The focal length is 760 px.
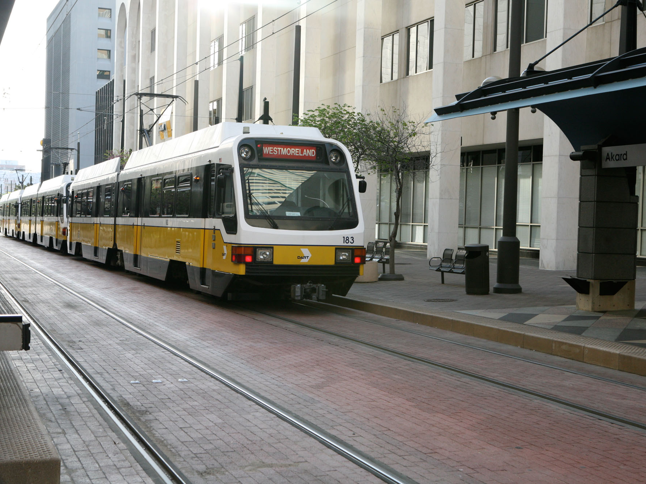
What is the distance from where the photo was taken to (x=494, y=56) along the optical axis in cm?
2766

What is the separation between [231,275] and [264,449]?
24.3 feet

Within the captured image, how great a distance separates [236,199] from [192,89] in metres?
43.2

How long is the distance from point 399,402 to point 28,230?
38821mm

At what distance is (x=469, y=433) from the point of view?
560 cm

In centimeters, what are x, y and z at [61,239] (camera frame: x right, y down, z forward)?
(-1035, -10, 3012)

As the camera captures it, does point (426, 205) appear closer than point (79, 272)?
No

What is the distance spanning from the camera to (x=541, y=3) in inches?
1030

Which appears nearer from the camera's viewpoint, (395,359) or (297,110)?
(395,359)

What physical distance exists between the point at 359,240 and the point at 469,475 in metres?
8.35

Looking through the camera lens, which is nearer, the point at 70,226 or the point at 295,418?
the point at 295,418

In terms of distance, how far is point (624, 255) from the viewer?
1222cm

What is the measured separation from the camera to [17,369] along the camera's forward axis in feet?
24.9

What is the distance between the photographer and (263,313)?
1268 cm

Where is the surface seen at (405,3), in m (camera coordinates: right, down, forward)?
(3.46, -10.05, 32.02)

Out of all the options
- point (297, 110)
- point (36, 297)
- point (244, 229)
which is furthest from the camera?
point (297, 110)

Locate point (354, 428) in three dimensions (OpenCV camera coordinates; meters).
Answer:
(0.24, 1.39, 5.66)

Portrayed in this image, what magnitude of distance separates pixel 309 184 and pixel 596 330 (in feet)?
17.0

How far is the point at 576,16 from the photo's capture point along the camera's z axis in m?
21.4

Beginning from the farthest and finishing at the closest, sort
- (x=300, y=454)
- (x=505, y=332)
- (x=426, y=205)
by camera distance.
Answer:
(x=426, y=205)
(x=505, y=332)
(x=300, y=454)

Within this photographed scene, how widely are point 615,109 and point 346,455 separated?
809 centimetres

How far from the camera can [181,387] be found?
6893 millimetres

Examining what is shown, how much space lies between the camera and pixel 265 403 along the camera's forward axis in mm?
6314
